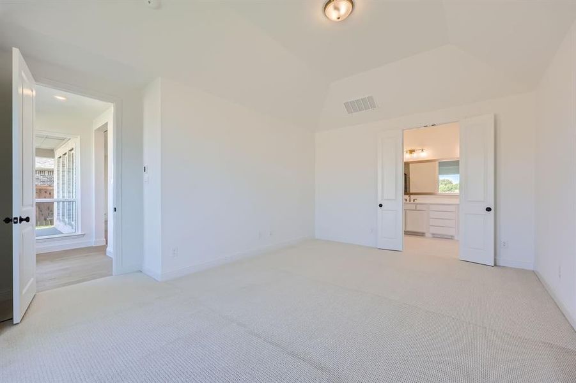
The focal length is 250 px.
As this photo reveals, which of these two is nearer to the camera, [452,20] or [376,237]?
[452,20]

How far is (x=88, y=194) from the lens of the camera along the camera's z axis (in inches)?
205

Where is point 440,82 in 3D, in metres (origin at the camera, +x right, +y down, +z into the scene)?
(2.34, -1.68, 3.79)

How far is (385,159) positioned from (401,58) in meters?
1.77

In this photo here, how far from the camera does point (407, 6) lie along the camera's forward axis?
105 inches

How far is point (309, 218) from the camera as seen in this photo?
18.7 feet

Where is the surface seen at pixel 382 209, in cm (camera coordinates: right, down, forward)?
(185, 34, 481)

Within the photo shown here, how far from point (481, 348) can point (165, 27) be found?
4.01 m

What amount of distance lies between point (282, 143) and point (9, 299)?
430cm

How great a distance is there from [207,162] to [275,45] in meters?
1.87

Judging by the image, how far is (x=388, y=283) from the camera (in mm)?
3055

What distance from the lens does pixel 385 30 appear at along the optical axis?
3035 millimetres

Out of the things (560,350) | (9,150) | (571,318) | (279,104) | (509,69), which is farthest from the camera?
(279,104)

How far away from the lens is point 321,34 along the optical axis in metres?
3.12

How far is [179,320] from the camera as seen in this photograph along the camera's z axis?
2.15m

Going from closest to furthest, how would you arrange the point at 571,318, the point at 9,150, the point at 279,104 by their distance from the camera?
the point at 571,318
the point at 9,150
the point at 279,104

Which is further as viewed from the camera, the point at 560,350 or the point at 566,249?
the point at 566,249

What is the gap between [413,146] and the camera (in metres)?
6.83

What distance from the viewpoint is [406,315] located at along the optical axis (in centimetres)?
226

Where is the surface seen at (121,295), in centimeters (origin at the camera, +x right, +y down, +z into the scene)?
(-182, 114, 270)

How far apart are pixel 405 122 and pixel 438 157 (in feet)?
8.13

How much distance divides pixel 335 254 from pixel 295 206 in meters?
1.39

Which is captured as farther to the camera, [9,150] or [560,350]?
[9,150]
